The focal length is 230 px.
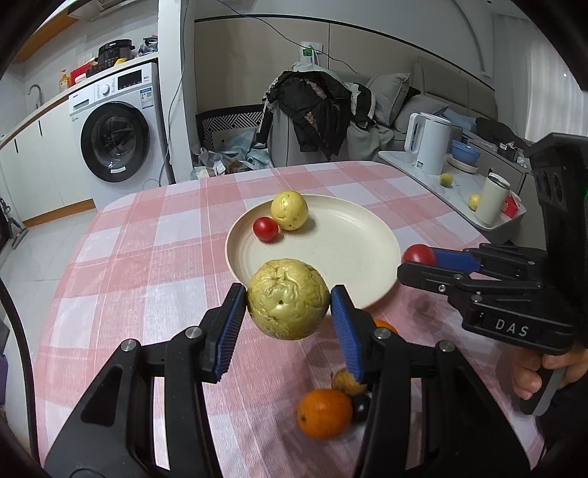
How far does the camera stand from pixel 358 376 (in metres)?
0.06

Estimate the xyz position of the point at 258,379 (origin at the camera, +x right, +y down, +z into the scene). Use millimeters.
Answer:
(-23, 119, 151)

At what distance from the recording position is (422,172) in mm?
730

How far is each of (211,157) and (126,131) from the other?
599 mm

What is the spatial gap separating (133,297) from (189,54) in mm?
1477

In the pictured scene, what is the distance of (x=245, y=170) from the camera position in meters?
1.42

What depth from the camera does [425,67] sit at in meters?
1.45

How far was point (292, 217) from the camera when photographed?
0.886 ft

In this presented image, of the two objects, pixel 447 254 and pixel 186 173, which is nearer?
pixel 447 254

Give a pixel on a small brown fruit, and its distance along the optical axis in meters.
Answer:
[347,382], 0.129 meters

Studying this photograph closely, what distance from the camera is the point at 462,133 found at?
1.20 meters

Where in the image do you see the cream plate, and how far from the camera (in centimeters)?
(331,254), 26.2 centimeters

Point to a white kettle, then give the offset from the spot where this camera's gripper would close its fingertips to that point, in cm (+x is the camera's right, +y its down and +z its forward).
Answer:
(428, 142), offset (52.4, -36.2, 54.5)

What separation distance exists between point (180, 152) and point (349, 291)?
123.9 centimetres

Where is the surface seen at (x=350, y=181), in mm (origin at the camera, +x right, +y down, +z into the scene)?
(124, -96, 425)

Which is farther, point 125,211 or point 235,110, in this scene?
point 235,110

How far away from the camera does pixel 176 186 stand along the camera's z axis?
0.41m

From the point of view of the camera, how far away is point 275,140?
1308 millimetres

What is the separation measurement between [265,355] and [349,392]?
77 mm

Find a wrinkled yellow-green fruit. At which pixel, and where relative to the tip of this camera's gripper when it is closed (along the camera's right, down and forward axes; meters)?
[289,298], offset (0.001, -0.003, -0.029)

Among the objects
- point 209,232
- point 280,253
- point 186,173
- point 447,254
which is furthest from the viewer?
point 186,173
